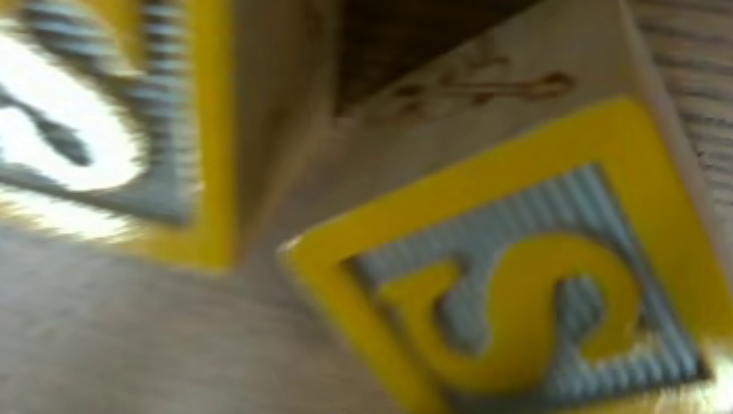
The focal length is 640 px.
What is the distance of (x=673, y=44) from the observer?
0.064 metres

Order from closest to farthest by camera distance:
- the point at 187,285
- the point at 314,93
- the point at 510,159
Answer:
the point at 510,159 → the point at 314,93 → the point at 187,285

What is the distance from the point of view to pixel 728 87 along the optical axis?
0.065m

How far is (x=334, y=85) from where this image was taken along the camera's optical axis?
2.93 inches

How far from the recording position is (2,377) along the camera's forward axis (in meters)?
0.133

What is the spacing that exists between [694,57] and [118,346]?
0.103 m

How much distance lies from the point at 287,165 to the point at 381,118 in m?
0.011

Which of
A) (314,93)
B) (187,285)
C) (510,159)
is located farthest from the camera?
(187,285)

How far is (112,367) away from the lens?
12.1cm

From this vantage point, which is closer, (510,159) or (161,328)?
(510,159)

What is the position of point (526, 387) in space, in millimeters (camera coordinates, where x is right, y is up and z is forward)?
(15, -16, 57)

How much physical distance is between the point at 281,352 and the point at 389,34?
0.058 metres

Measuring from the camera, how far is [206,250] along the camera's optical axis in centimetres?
5.5

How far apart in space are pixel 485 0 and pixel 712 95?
0.026 metres

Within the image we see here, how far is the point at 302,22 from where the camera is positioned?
0.195 feet

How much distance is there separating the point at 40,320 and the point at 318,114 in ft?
0.261

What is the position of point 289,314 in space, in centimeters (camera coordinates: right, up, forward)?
(-1.2, -1.7, 10.1)

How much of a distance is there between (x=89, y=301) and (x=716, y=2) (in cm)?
10.3

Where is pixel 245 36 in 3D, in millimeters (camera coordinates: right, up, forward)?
(-9, 13, 48)

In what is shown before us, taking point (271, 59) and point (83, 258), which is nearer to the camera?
point (271, 59)

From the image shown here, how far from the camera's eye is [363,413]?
4.32 inches

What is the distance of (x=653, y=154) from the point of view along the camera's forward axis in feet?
0.143

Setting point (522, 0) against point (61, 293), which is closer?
point (522, 0)
